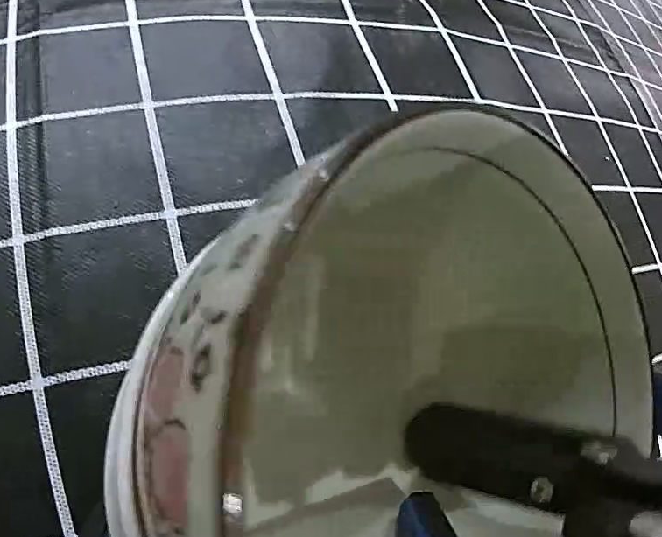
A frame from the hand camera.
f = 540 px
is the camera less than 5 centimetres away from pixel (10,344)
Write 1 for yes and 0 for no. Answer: 0
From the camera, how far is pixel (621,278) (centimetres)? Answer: Depth: 10.9 centimetres.
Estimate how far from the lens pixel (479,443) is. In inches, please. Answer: Roughly 4.3 inches.
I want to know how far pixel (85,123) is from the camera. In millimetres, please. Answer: Somewhere near 171 millimetres.
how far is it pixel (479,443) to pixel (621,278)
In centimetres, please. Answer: Roughly 4.9 centimetres.
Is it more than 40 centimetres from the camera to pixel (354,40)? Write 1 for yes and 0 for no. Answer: 0
